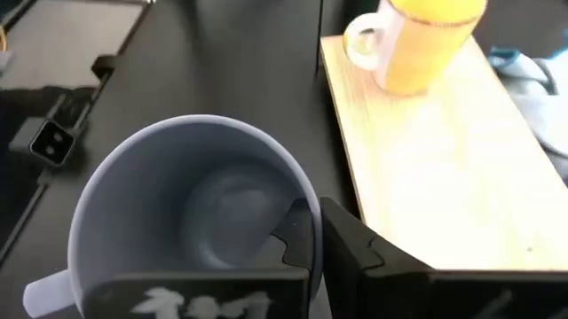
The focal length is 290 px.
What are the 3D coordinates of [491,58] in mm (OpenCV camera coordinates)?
(268, -133, 372)

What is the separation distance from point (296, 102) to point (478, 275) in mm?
362

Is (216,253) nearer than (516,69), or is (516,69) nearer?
(216,253)

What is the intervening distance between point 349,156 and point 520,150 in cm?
17.5

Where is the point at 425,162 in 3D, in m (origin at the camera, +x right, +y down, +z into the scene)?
(0.141, 0.002, 0.290)

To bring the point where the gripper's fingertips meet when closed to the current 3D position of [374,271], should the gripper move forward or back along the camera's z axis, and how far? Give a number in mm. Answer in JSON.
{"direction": "back", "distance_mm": 53}

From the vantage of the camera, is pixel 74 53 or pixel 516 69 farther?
pixel 74 53

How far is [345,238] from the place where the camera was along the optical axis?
72 millimetres

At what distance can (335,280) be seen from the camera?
7.6cm

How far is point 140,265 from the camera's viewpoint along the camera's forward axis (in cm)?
12.8

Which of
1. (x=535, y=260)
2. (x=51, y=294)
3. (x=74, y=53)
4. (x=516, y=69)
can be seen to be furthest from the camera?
(x=74, y=53)

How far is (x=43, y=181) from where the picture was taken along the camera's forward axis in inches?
13.34

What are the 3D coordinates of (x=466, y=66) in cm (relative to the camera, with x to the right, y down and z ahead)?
(22.2, -11.6, 35.0)

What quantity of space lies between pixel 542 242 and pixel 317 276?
0.27 m

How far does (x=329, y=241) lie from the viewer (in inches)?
3.17

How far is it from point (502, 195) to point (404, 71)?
151 millimetres

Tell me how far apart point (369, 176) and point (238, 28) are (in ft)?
1.08

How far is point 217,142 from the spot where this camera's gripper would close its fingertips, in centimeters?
5.2

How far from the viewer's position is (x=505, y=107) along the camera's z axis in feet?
1.05

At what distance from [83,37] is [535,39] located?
72.1 centimetres

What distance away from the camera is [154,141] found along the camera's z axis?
0.369 feet

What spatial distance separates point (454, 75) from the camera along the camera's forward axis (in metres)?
0.34

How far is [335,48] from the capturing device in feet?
1.21

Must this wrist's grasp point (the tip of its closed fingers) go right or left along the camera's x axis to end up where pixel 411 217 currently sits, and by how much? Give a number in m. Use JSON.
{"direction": "right", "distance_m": 0.105}

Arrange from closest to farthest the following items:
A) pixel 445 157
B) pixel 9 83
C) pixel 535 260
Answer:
pixel 535 260
pixel 445 157
pixel 9 83

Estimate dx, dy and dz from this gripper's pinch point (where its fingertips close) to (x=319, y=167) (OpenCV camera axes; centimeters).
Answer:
(3.0, -1.1, 23.0)
